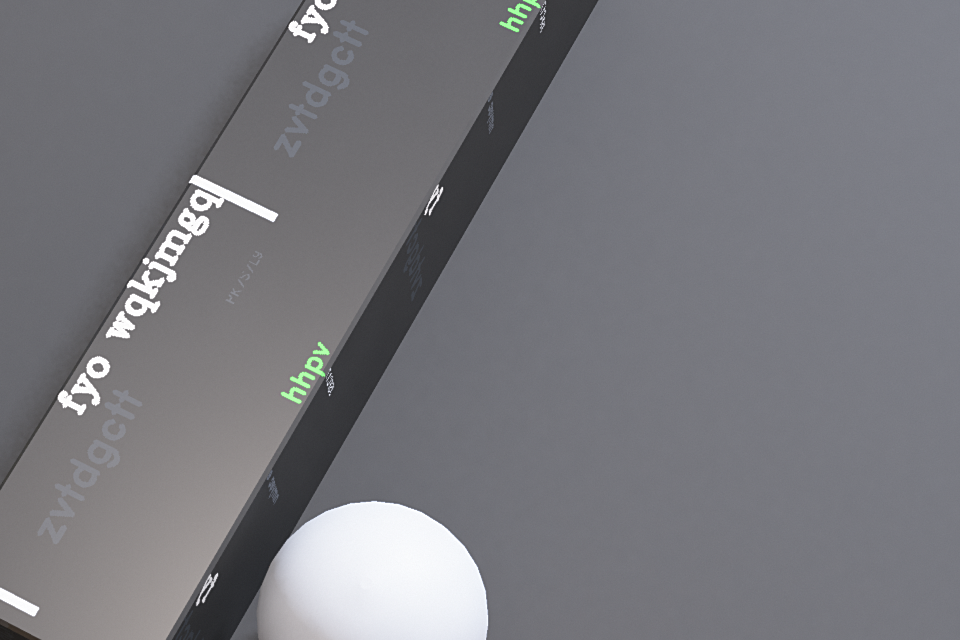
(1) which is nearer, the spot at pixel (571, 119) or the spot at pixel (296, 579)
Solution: spot at pixel (296, 579)
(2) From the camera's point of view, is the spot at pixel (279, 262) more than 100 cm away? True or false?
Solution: false
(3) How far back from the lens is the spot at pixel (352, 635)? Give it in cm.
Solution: 48
